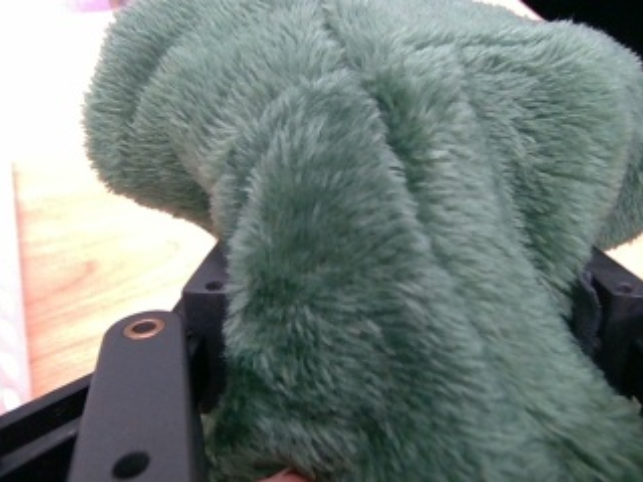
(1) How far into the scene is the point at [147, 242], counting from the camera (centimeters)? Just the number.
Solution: 24.0
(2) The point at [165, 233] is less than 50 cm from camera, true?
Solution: Yes.
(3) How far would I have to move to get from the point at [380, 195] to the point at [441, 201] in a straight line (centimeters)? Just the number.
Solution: 0.9
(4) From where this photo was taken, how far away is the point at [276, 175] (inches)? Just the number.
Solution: 2.8
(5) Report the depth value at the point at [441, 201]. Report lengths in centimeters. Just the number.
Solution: 6.5
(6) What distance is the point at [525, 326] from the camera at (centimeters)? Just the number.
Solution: 6.3
